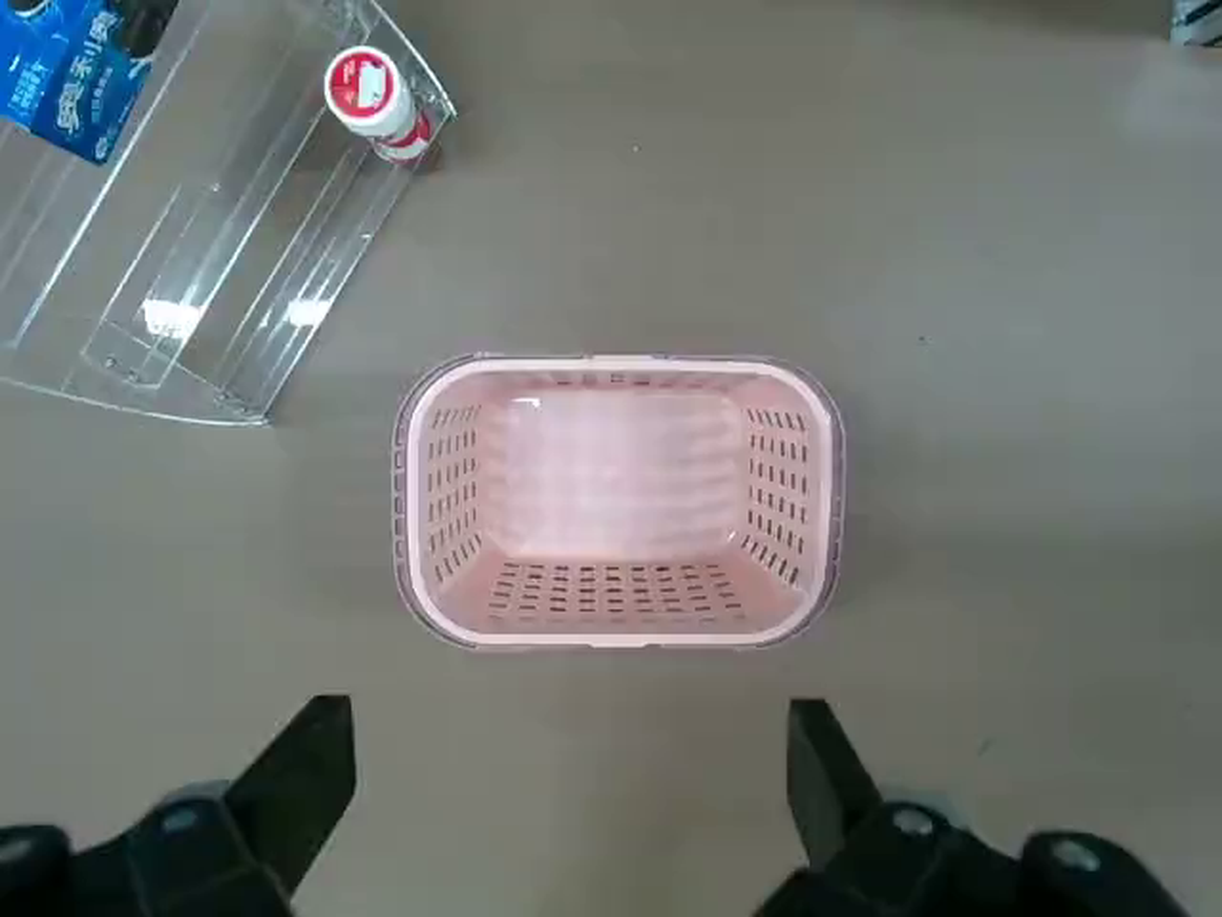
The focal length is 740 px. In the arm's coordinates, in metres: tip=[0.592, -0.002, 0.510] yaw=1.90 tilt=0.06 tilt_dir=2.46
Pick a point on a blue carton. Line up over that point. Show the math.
Blue carton: at (73, 56)
Spot straight below the gripper: (583, 473)
Gap right in the image: about -0.259 m
Gap up in the image: about 0.244 m
Image right, in the arm's axes = (cos(yaw), sin(yaw)) = (cos(1.90), sin(1.90)) = (-0.323, 0.946)
Image up, in the arm's axes = (-sin(yaw), cos(yaw)) = (-0.946, -0.323)
Move = gap right * image right + gap up * image up = -0.259 * (-0.323, 0.946) + 0.244 * (-0.946, -0.323) = (-0.147, -0.324) m
Target = tip + move = (0.592, -0.002) + (-0.147, -0.324) = (0.445, -0.326) m
Distance to move = sqrt((-0.147)^2 + (-0.324)^2) = 0.356 m
Lined up before moving (within 0.02 m)? 0.356 >= 0.02, so no
